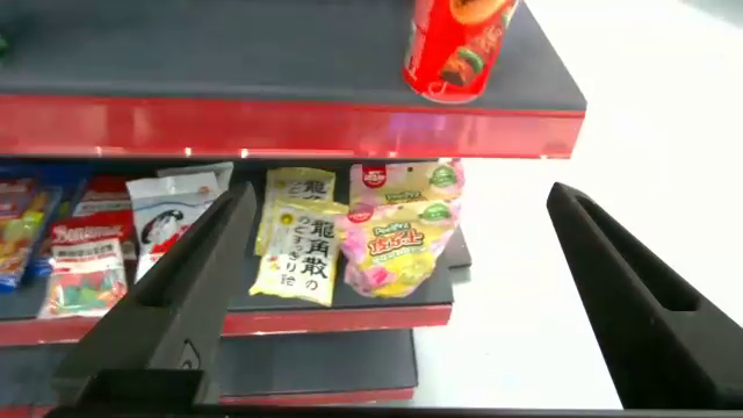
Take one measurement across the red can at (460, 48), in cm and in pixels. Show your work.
True size: about 6.0 cm
Opposite edges: (410, 40), (497, 54)
Apparent size = sqrt((497 - 410)^2 + (54 - 40)^2) = 88 px
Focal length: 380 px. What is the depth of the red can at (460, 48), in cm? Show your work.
Distance from the camera = focal length * true size / apparent size = 380 * 6.0 / 88 = 25.9 cm
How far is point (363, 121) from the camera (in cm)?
27.7
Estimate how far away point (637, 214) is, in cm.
156.3
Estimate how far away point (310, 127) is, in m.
0.273
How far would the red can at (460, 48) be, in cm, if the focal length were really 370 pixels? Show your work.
Distance from the camera = focal length * true size / apparent size = 370 * 6.0 / 88 = 25.2 cm
